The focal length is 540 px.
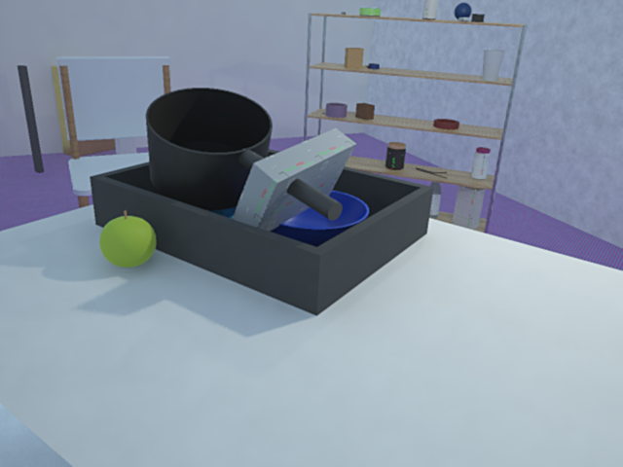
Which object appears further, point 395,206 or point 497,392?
point 395,206

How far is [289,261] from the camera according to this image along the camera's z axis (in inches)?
23.29

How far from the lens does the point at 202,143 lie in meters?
0.84

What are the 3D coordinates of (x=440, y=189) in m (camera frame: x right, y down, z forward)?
(0.568, -0.195, 2.357)

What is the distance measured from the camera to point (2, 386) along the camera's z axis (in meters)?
0.47

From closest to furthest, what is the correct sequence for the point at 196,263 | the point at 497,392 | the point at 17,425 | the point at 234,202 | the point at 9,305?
the point at 17,425
the point at 497,392
the point at 9,305
the point at 196,263
the point at 234,202

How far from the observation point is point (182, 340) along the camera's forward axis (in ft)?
1.78

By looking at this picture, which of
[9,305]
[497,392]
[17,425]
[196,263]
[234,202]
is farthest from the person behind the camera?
[234,202]

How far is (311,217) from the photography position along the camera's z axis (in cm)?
81.9

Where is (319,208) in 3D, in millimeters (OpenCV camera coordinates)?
(9, -28, 596)

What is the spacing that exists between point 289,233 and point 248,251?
3.40 inches

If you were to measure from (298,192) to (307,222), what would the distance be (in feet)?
0.65

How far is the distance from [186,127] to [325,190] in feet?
0.80

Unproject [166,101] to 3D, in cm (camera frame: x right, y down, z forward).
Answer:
(-20.6, -18.8, 76.3)

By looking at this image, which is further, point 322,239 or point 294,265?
point 322,239

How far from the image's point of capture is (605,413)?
1.541 feet

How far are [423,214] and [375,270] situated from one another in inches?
5.76

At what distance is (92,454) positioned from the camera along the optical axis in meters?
0.40

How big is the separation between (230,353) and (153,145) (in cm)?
31.7

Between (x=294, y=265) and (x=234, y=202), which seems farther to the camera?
(x=234, y=202)

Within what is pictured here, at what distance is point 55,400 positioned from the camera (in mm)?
454

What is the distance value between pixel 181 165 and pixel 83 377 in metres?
0.30

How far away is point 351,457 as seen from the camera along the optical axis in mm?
411
